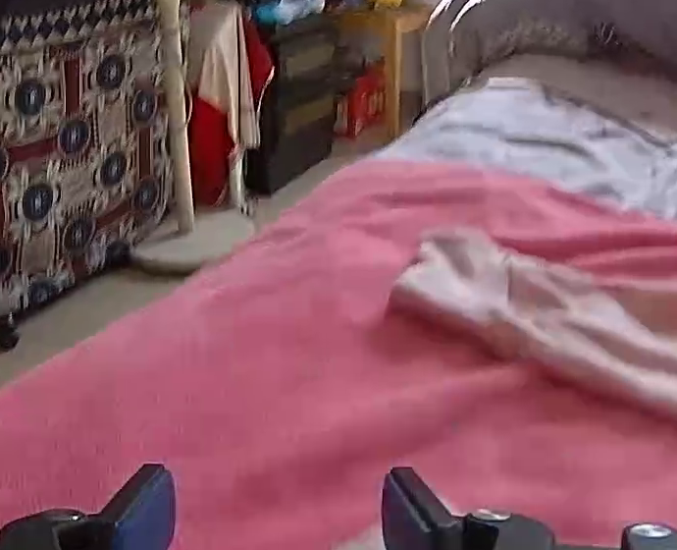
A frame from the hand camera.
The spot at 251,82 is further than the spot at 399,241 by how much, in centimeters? 133.6 centimeters
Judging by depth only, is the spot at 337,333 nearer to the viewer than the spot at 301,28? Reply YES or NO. YES
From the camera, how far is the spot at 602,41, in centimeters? 95.9 centimeters
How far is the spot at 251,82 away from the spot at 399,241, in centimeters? 142.9 centimeters
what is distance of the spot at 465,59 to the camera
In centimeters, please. 99.5 centimeters
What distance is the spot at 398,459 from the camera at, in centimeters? 23.3 centimeters
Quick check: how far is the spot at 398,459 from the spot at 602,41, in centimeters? 89.9 centimeters
